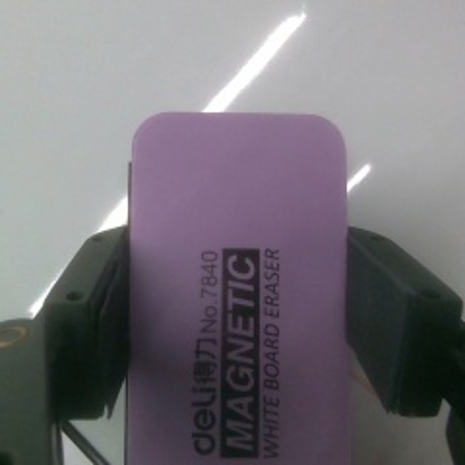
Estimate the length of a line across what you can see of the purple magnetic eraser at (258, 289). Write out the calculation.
Real size ≈ 4.8 cm
Edges: (132, 289), (343, 289)
Size in the image = 343 - 132 = 211 px
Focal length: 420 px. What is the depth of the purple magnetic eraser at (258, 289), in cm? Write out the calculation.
Depth = focal length * real size / size in the image = 420 * 4.8 / 211 = 9.6 cm
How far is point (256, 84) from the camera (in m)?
0.127
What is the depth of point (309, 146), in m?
0.096
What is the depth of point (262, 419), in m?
0.092
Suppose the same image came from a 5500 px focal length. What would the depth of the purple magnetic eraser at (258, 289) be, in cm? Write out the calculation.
Depth = focal length * real size / size in the image = 5500 * 4.8 / 211 = 125.1 cm
